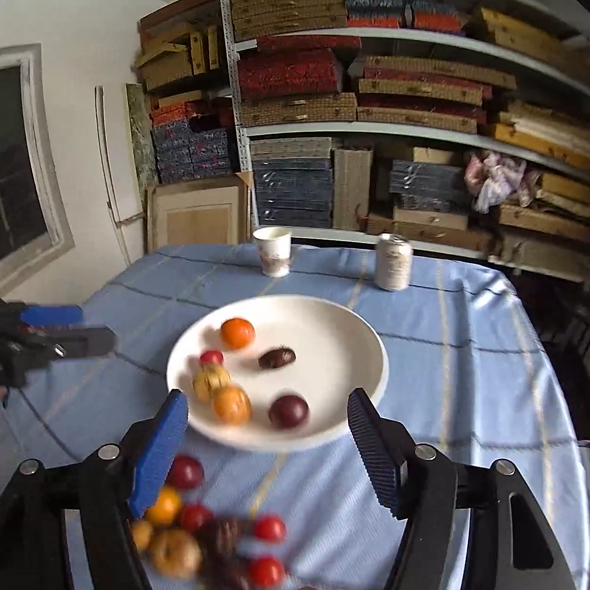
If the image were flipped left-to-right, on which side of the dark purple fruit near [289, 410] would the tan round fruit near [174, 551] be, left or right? right
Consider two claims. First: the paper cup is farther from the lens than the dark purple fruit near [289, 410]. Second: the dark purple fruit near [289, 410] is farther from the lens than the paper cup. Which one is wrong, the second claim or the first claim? the second claim
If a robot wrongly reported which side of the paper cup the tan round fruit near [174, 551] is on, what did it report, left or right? right
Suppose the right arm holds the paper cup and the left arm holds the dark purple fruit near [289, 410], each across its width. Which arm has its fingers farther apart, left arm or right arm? right arm
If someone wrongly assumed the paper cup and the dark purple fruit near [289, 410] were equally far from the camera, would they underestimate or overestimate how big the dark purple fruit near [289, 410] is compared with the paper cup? overestimate
